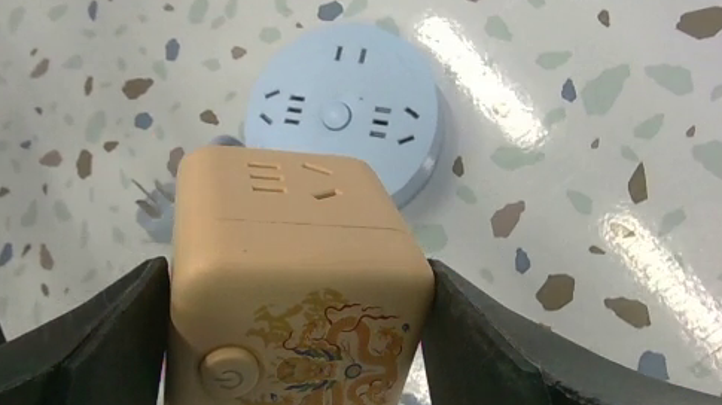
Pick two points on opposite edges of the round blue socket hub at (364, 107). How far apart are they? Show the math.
True size ≈ 10.0 cm
Edges: (265, 67), (443, 139)
Size in the image = sqrt((443 - 265)^2 + (139 - 67)^2) = 192 px
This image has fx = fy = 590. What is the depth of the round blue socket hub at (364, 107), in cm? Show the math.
Depth = focal length * true size / size in the image = 590 * 10.0 / 192 = 30.7 cm
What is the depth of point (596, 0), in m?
0.280
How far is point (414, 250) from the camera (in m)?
0.128
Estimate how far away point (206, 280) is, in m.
0.115
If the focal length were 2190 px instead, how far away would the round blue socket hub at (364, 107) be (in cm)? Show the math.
Depth = focal length * true size / size in the image = 2190 * 10.0 / 192 = 114.1 cm
